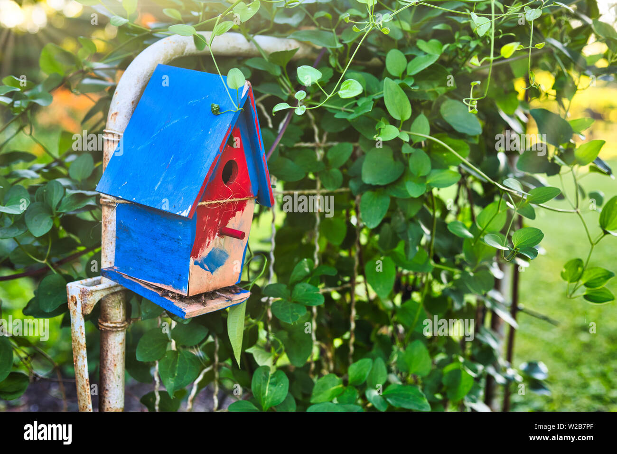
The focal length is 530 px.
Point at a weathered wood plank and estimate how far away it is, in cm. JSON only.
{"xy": [180, 300], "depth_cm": 42.8}
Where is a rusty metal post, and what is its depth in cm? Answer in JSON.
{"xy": [76, 311], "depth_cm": 45.7}
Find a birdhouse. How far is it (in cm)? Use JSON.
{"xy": [187, 191], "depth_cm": 39.7}
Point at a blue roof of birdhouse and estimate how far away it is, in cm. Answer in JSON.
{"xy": [182, 142], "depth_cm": 41.8}
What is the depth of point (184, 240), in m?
0.41
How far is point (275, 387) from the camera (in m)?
0.50
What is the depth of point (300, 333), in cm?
53.4
